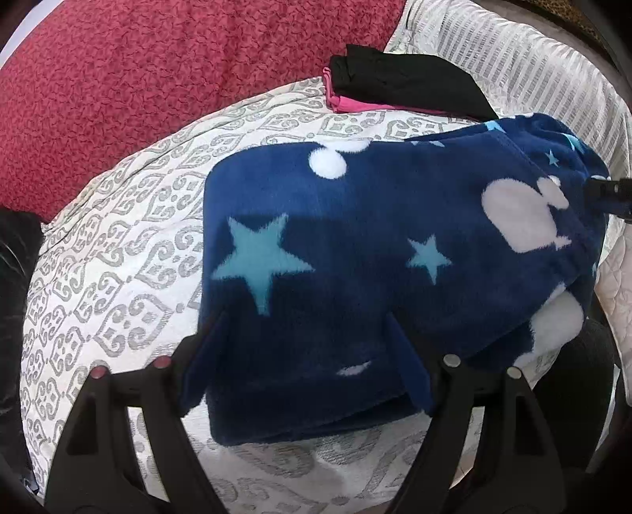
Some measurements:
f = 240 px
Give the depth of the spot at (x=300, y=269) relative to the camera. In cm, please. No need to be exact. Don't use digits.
twelve centimetres
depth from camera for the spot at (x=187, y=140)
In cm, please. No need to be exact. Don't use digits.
thirty-six centimetres
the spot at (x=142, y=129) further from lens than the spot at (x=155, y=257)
yes
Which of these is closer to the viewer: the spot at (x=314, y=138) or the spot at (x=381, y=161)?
the spot at (x=381, y=161)
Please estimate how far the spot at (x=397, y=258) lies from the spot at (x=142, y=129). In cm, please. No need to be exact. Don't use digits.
fifty-one centimetres
